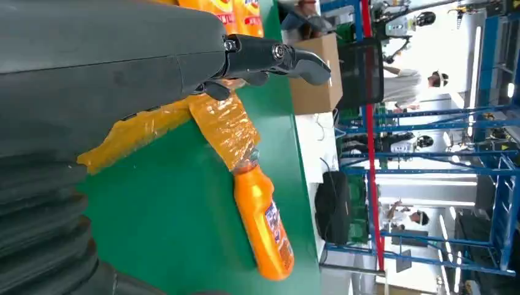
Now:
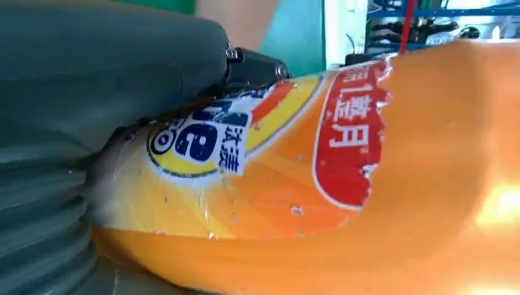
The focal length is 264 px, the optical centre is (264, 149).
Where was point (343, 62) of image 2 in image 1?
[321, 181]
